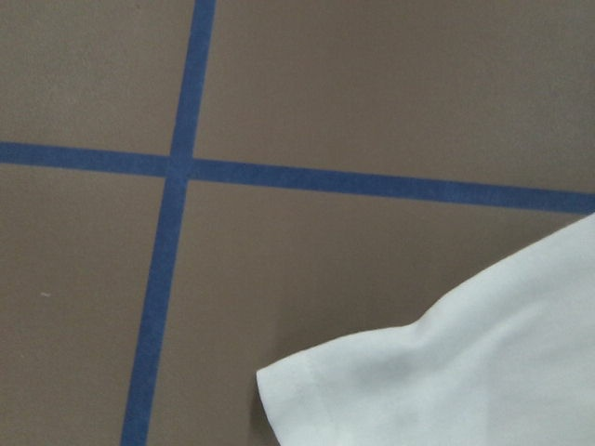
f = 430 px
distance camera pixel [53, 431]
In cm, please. I'd say 16.8 centimetres.
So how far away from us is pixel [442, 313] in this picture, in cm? Depth: 17.3 centimetres.
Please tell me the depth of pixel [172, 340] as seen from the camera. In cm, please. Estimated at 17.5 centimetres.
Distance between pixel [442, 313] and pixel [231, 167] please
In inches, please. Close to 4.2 inches.
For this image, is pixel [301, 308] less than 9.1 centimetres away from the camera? no
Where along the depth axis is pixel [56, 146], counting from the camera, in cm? Approximately 19.2 centimetres.
